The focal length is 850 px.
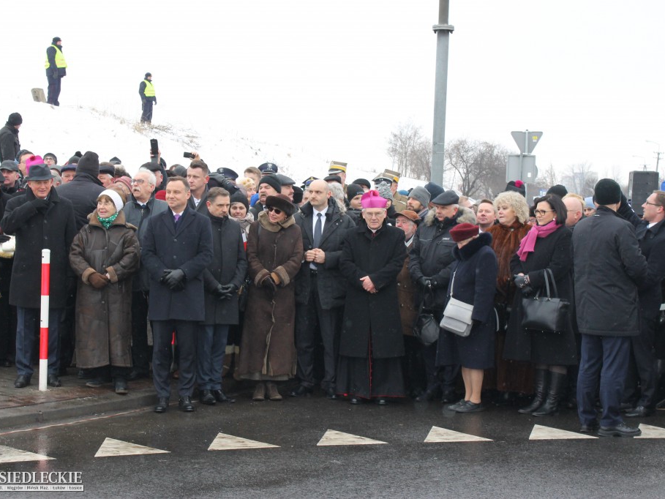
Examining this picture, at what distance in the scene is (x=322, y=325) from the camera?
31.5 feet

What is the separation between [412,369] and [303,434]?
2.49 m

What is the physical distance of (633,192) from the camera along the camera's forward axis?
15.8m

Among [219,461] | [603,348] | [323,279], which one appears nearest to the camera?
[219,461]

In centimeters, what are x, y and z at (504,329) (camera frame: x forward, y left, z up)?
(926, -186, -87)

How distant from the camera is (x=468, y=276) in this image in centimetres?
879

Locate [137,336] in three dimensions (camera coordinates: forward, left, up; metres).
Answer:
(9.40, 2.15, -0.97)

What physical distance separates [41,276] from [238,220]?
227 cm

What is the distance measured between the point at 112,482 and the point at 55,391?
2904mm

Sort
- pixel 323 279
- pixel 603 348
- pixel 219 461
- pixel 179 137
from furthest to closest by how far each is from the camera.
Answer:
pixel 179 137 > pixel 323 279 > pixel 603 348 > pixel 219 461

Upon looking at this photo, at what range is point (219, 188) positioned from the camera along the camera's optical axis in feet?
29.7

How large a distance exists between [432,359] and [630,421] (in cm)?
215

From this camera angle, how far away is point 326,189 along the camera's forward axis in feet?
32.4

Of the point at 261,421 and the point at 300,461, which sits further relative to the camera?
the point at 261,421

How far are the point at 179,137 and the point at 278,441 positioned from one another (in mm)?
28927

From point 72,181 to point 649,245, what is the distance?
6465 millimetres

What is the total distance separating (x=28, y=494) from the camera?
5.71 meters

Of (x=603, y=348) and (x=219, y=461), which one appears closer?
(x=219, y=461)

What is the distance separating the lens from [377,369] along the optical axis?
9.26 meters

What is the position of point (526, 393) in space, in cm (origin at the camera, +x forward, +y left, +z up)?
(910, -206, -153)

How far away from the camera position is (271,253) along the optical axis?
367 inches

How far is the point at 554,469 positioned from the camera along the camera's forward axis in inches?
262

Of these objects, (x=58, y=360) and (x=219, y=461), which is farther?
(x=58, y=360)
